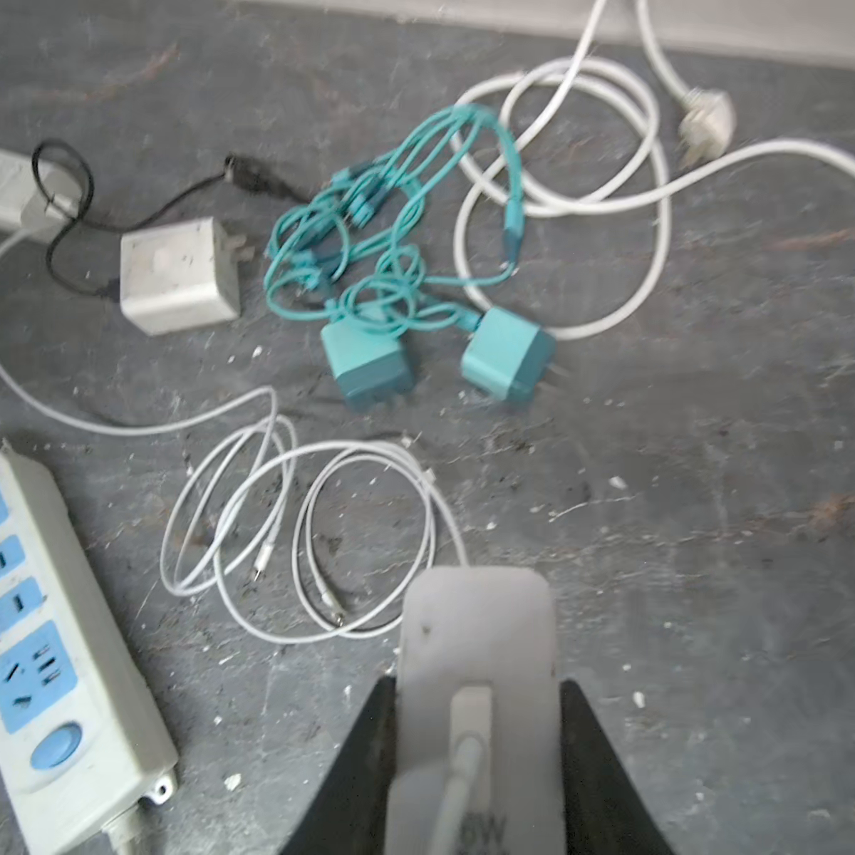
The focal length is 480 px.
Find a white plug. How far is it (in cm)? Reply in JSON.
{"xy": [477, 621], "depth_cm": 8.7}
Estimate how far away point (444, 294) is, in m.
0.315
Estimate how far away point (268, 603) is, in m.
0.260
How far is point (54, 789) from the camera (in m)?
0.209
